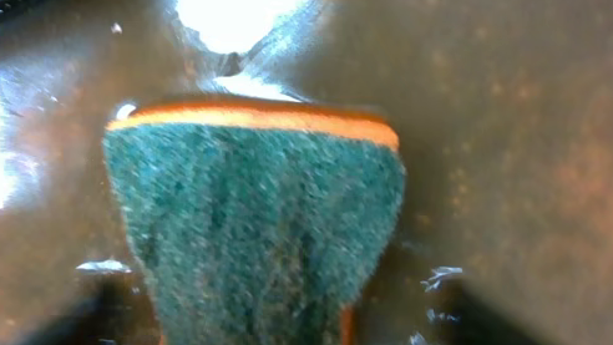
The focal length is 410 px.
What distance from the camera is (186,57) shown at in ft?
0.301

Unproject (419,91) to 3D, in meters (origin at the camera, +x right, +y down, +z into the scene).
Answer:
(0.027, -0.019, 0.098)

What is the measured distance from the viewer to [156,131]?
75mm

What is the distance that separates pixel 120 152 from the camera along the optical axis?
76mm

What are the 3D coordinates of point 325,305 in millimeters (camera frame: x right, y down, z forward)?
(4, 28, 85)

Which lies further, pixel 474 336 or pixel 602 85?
pixel 602 85

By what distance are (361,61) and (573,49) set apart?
5.1cm

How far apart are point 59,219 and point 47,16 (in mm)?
48

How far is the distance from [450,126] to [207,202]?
0.061m

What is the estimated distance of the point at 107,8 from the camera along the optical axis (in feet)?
0.290

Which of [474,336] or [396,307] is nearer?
[474,336]

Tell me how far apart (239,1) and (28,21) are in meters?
0.049

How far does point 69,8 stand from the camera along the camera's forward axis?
88 mm

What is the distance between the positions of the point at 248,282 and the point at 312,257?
14mm

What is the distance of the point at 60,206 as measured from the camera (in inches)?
3.70

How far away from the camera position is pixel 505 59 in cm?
9.8

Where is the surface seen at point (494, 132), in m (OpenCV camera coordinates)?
(0.046, -0.010, 0.101)

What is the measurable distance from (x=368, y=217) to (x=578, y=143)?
61 mm

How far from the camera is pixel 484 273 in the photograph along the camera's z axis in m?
0.106

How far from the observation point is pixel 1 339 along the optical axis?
0.097 metres
